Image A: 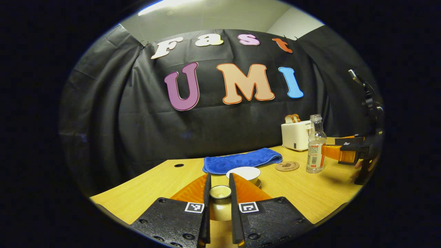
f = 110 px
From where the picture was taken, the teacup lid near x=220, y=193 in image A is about 10 centimeters away.
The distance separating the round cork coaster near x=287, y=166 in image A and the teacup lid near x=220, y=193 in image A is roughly 32 centimeters.
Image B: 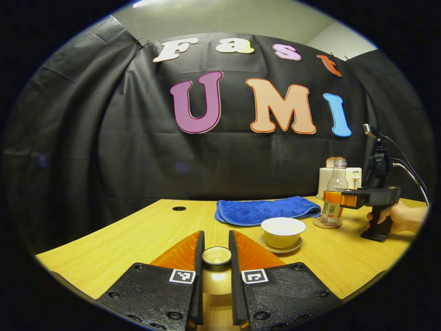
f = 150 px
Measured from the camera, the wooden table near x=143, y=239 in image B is 26 centimeters away.
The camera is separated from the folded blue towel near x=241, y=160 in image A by 42 centimeters.
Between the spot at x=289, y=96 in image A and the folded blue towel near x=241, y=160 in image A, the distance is 61 centimeters.
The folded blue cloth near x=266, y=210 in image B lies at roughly 40 centimeters from the camera.
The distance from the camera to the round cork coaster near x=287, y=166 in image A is 31 centimeters.
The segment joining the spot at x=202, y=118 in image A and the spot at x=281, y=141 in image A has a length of 55 centimeters.
